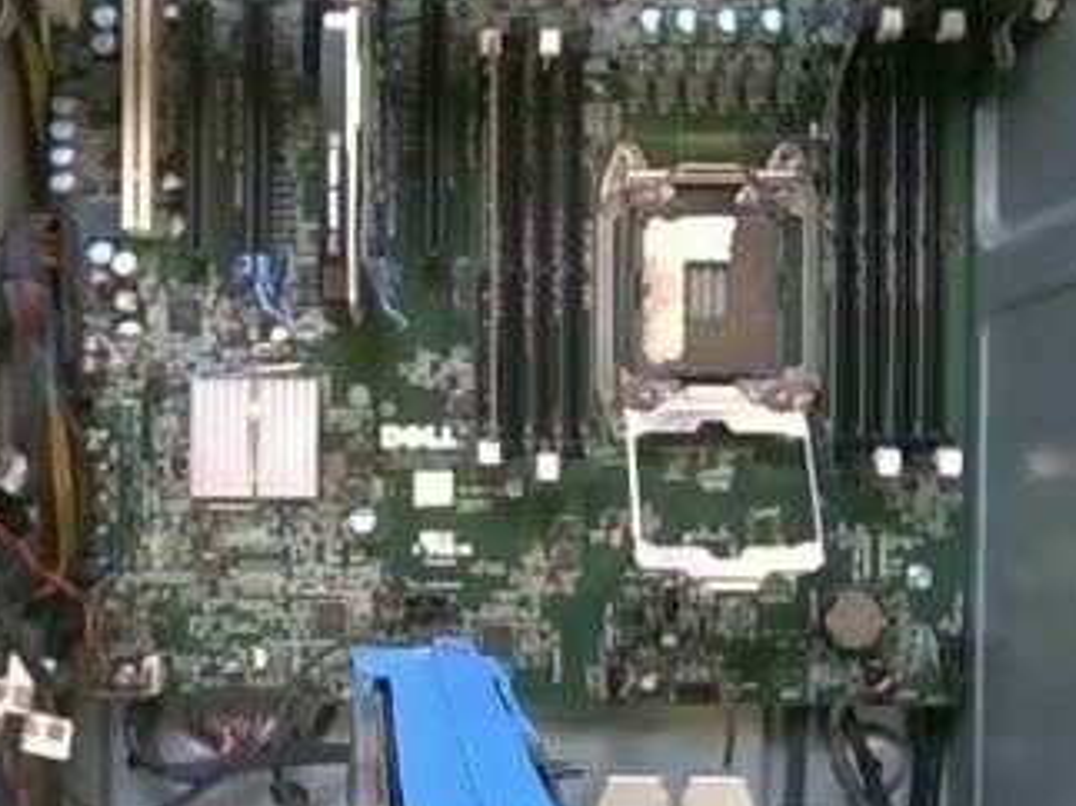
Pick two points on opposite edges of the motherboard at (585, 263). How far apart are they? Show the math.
True span ≈ 31.4 cm
Edges: (78, 263), (967, 263)
Span in the image = 967 - 78 = 889 px
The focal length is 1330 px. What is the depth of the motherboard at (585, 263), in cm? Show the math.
Distance = focal length × true span / span in the image = 1330 × 31.4 / 889 = 47.0 cm
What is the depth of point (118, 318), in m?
0.469
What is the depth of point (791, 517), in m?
0.467
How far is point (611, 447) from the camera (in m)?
0.466
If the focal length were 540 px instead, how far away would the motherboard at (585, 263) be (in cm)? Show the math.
Distance = focal length × true span / span in the image = 540 × 31.4 / 889 = 19.1 cm
